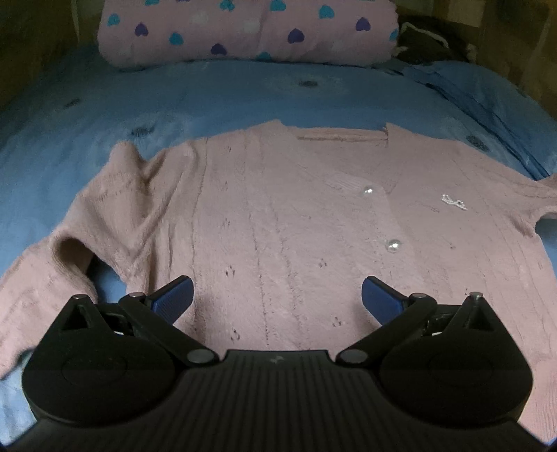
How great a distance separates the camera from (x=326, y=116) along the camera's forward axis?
381mm

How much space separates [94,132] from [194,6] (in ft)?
1.355

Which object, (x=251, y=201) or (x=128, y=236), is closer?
(x=128, y=236)

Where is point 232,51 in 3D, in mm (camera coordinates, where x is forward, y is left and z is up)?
(563, 121, 430)

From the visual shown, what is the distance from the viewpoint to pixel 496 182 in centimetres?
26.6

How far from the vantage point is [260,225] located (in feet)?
0.730

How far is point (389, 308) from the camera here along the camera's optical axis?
0.353 feet

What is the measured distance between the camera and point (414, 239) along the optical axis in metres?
0.217

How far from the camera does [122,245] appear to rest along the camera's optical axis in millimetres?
170

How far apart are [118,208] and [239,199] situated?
11.4 centimetres

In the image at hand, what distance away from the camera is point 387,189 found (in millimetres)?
263

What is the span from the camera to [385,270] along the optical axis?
0.640 feet

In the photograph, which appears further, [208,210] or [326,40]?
[326,40]

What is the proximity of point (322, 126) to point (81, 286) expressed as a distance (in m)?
0.346

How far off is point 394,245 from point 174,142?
283 mm

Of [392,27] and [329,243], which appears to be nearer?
[329,243]

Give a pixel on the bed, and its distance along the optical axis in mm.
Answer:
[208,97], 423 mm

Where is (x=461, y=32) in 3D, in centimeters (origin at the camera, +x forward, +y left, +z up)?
(75.2, -87.2, 89.0)
